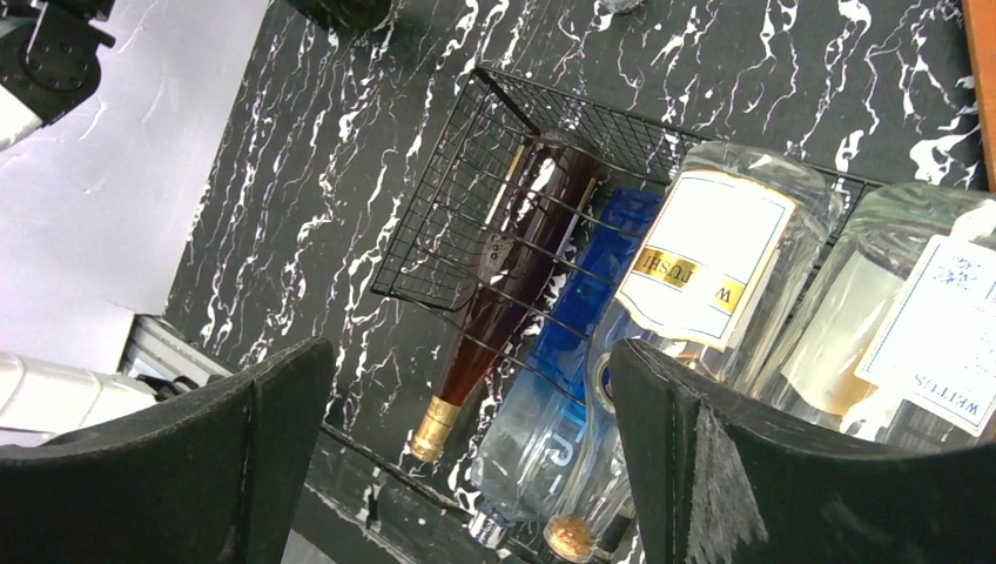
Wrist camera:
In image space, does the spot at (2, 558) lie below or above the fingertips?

Below

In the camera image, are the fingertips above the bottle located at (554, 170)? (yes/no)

No

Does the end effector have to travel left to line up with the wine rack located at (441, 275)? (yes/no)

Yes

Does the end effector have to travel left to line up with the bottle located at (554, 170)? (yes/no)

No

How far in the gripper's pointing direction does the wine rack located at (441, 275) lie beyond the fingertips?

28.7 cm

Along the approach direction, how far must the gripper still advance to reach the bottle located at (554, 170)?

27.0 cm

